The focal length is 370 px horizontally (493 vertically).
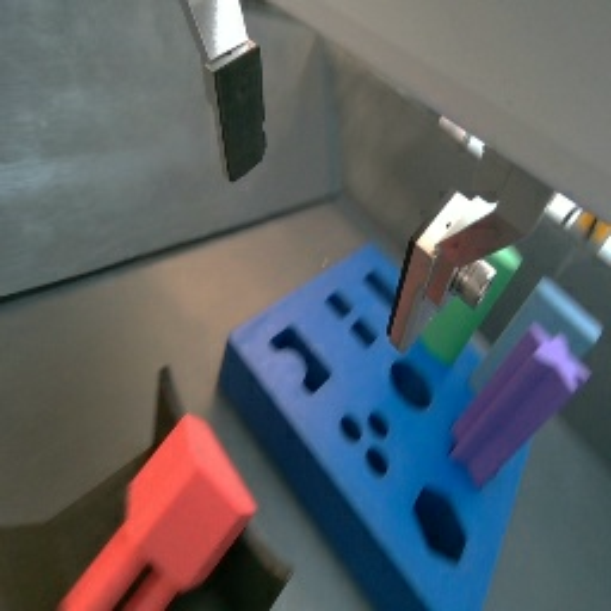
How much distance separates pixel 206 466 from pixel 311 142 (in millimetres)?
463

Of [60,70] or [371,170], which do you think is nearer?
[60,70]

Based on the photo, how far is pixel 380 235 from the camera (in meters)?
0.58

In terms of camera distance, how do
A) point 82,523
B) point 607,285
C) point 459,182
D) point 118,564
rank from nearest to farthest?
point 118,564
point 82,523
point 607,285
point 459,182

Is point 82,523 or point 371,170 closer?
point 82,523

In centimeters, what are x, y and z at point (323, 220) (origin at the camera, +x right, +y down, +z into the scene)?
(3.7, -9.5, 55.4)

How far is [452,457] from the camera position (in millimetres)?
307

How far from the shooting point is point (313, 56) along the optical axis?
57.8 cm

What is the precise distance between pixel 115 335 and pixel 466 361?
1.135 ft

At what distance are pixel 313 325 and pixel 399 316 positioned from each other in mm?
214

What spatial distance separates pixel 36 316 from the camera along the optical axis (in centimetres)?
30.8

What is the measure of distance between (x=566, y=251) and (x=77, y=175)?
546mm

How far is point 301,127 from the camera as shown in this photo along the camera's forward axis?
1.822ft

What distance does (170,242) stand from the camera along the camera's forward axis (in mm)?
401

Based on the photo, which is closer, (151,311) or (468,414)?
(468,414)

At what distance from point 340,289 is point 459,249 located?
28.0 centimetres

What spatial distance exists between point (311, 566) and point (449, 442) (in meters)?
0.14

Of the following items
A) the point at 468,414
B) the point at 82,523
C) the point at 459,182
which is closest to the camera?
the point at 82,523

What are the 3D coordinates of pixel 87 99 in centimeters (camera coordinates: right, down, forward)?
(-20.1, -14.7, 35.0)

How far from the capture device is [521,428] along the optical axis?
0.27 metres

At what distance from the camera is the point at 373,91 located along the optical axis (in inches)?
22.29

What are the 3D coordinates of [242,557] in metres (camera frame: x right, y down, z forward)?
(-0.032, 0.109, 0.214)

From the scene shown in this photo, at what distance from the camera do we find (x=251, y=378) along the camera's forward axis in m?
0.29
